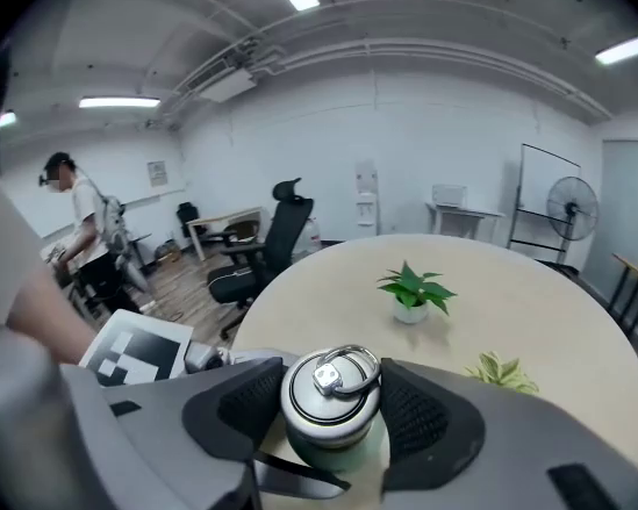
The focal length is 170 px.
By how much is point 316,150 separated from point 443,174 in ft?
5.90

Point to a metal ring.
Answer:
[348,367]

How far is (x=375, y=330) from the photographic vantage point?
0.27 meters

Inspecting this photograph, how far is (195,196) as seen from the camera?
144.51 inches

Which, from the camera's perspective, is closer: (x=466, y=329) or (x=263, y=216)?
(x=466, y=329)

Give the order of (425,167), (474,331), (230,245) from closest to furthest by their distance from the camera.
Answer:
1. (474,331)
2. (230,245)
3. (425,167)

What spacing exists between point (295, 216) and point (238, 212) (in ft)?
5.81

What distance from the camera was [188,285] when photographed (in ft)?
7.14

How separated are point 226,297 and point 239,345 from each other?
3.051ft

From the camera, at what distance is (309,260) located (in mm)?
573

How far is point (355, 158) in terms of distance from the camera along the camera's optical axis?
7.546 feet

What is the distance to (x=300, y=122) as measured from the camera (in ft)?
7.73

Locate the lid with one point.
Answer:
[330,392]

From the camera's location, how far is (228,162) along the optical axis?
9.952ft

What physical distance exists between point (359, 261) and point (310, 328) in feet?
0.98

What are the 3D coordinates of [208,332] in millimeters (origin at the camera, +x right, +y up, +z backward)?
(-999, -670, -1351)

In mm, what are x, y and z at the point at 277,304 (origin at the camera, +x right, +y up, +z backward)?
(-91, -107, -366)

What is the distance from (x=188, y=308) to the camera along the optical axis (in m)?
1.70

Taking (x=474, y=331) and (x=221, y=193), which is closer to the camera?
(x=474, y=331)
